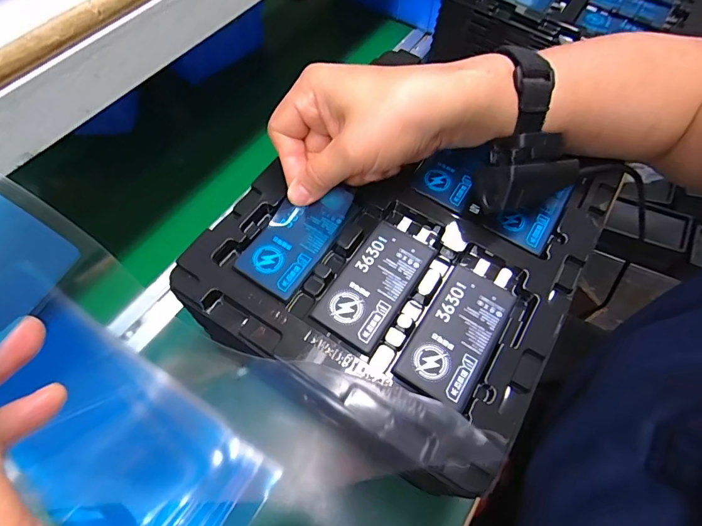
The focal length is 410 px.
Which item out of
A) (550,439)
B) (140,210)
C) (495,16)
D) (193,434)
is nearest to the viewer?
(550,439)

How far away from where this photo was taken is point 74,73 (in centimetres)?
23.5

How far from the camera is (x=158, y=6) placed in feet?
0.851

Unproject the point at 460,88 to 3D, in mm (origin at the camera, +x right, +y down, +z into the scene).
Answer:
(61, -98, 232)

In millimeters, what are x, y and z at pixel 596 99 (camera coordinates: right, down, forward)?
(156, -104, 263)

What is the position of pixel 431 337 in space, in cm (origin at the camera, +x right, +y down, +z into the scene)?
(4.8, 4.4, 24.6)

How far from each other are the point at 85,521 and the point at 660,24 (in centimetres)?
72.9

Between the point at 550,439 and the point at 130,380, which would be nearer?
the point at 550,439

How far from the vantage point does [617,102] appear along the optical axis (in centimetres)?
26.7

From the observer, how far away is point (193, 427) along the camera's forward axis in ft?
1.097

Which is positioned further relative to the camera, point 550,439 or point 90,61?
point 550,439

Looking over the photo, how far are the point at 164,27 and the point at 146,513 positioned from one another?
0.343m

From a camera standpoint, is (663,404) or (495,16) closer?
(663,404)

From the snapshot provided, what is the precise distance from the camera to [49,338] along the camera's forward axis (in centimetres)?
31.8

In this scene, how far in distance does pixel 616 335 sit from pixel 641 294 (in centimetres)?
63.6

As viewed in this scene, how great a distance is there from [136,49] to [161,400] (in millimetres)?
259

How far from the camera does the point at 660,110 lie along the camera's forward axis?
0.888 feet

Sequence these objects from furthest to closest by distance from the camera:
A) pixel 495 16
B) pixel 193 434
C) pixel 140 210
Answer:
pixel 140 210, pixel 495 16, pixel 193 434

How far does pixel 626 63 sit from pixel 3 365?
35.9 cm

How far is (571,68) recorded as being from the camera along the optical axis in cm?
26.0

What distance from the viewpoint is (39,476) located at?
0.302 metres

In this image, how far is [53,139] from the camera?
24.4cm

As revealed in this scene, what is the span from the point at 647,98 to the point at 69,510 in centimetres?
48.9
